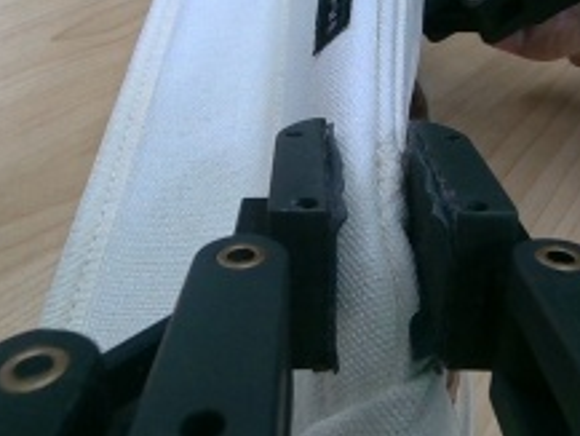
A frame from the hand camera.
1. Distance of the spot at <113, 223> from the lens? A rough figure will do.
Approximately 0.19 meters.
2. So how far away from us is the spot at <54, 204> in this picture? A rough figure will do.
Approximately 0.19 meters.
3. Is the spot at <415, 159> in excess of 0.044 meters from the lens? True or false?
True.
